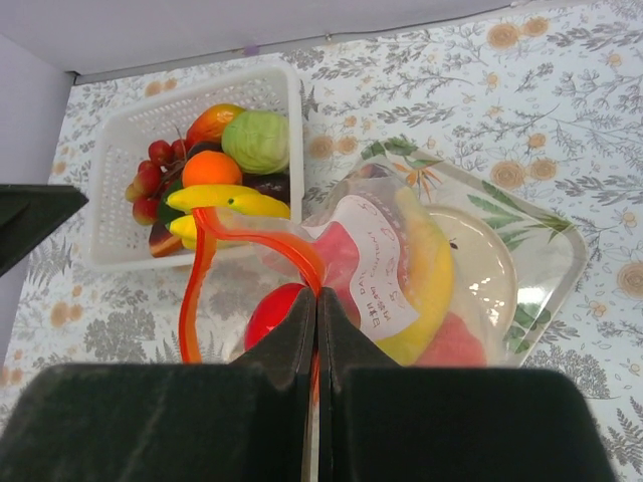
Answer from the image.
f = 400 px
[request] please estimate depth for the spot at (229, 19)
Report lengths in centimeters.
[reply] That's 64.7 cm.
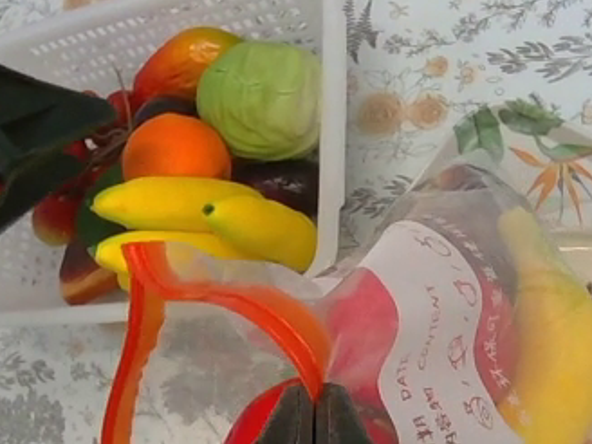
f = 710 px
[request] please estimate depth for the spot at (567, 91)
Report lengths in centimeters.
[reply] That's 52.5 cm.
